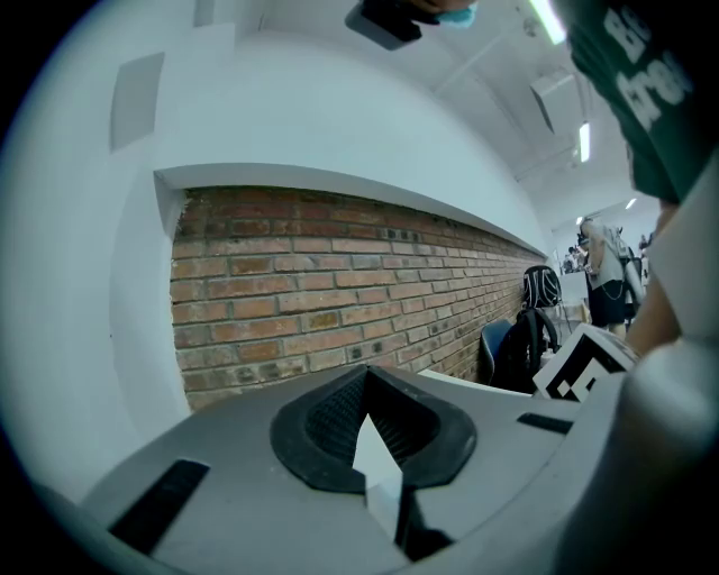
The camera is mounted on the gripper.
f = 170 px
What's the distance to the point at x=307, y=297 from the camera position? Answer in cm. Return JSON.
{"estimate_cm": 47.8}
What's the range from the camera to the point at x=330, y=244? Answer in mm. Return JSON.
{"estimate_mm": 538}
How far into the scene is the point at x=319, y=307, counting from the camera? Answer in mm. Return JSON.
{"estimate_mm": 489}
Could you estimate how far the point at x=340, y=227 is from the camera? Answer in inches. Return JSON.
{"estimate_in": 22.2}
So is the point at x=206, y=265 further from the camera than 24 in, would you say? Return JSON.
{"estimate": false}
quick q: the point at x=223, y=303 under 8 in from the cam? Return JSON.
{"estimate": false}
